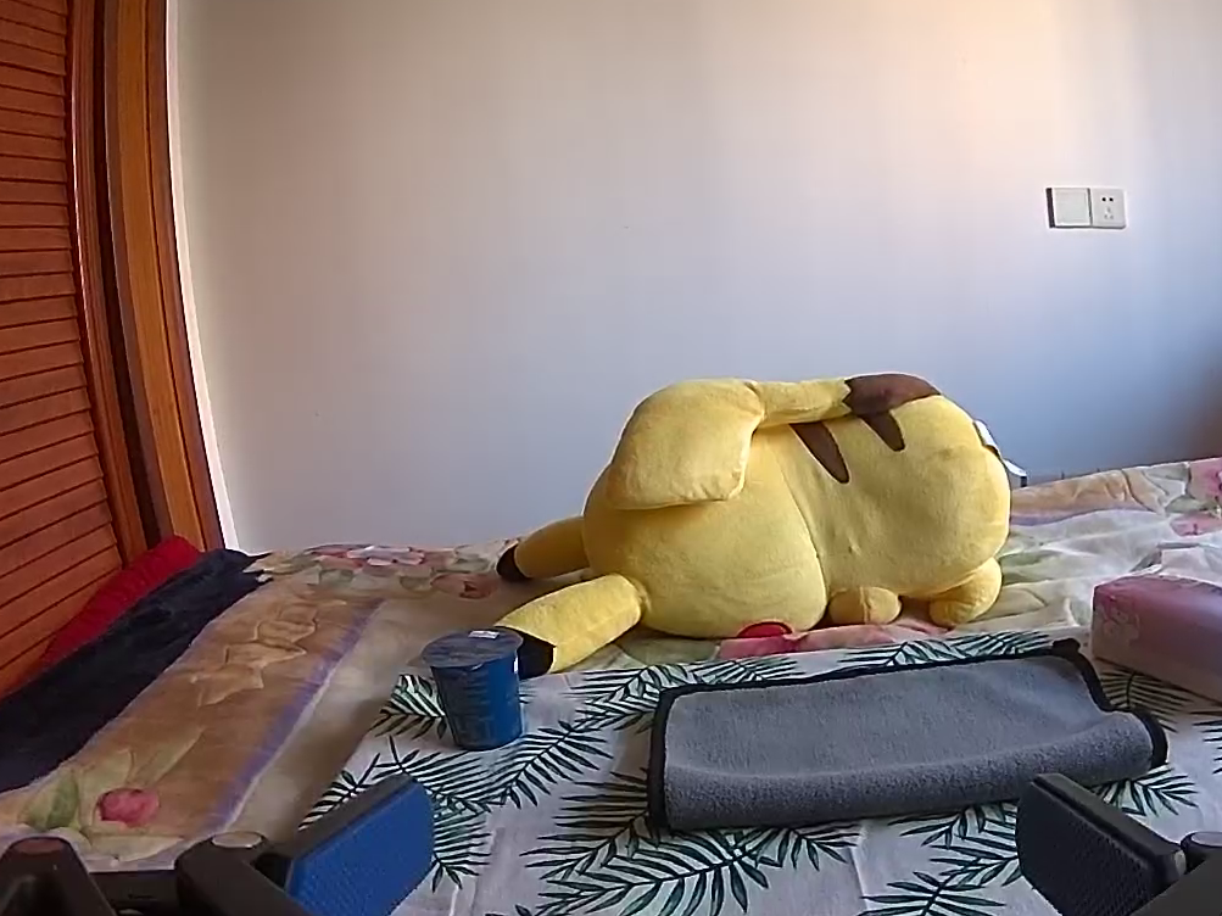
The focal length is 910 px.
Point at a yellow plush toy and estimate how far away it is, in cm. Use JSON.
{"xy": [738, 502], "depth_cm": 73.6}
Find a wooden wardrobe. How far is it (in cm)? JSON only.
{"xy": [15, 507], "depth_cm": 62.1}
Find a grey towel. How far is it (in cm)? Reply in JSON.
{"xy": [921, 738], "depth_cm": 51.9}
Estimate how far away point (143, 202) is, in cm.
143.5
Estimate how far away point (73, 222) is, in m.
0.682
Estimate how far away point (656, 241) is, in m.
1.632
